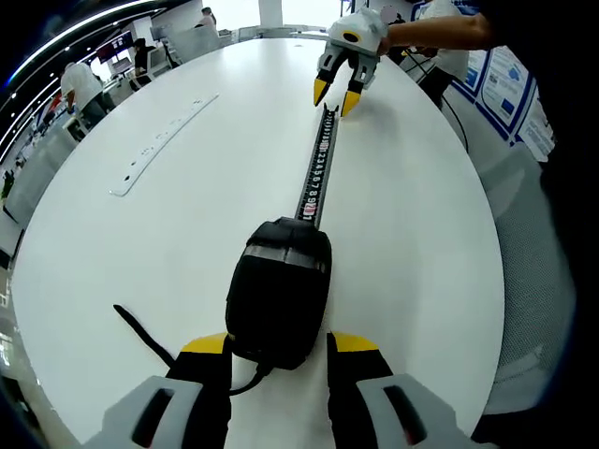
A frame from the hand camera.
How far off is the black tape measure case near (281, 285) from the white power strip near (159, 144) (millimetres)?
342 mm
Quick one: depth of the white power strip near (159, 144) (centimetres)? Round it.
27 cm
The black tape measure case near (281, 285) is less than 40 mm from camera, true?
no
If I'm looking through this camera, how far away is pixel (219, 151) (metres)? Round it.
0.24 m
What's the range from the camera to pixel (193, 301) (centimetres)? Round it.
16 cm
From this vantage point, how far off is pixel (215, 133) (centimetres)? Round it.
27 cm
